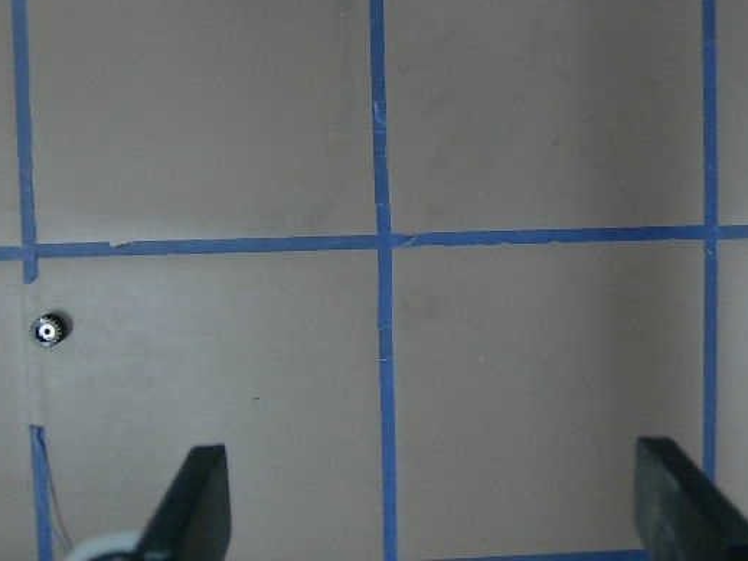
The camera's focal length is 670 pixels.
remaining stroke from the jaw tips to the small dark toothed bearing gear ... 29.7 cm.
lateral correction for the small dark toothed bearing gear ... Left 23.9 cm.
